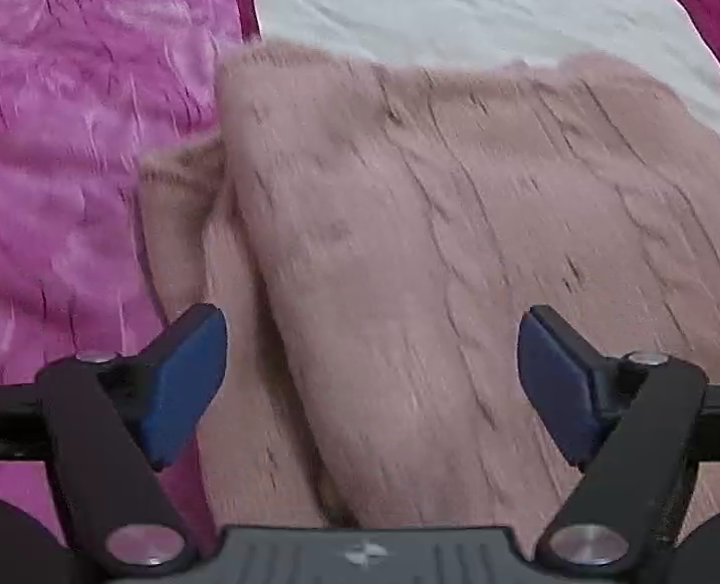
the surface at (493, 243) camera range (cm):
25.2
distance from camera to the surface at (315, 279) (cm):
21.8
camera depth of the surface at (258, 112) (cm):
23.3
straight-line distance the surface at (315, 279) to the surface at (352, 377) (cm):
3.1
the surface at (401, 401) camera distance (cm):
21.2
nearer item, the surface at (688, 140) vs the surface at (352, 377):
surface at (352, 377)
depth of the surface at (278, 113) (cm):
23.6
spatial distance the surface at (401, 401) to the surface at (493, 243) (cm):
7.1
